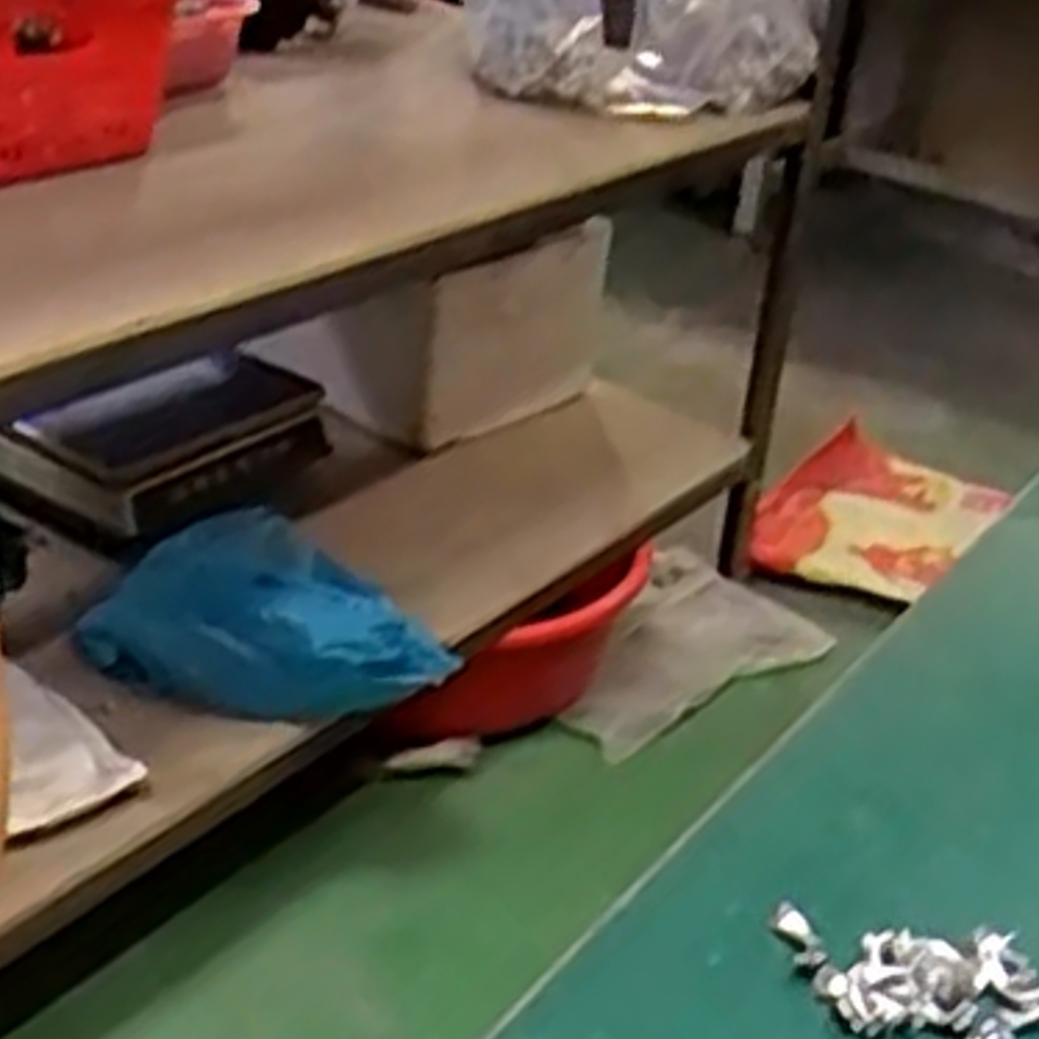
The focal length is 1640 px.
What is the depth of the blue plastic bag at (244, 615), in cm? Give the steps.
Opposite edges: (78, 654), (456, 657)
True size ≈ 30.2 cm
Size in pixels = √((456 − 78)² + (657 − 654)²) = 378 px
Distance from the camera = focal length × true size ÷ size in pixels = 1640 × 30.2 ÷ 378 = 131.0 cm
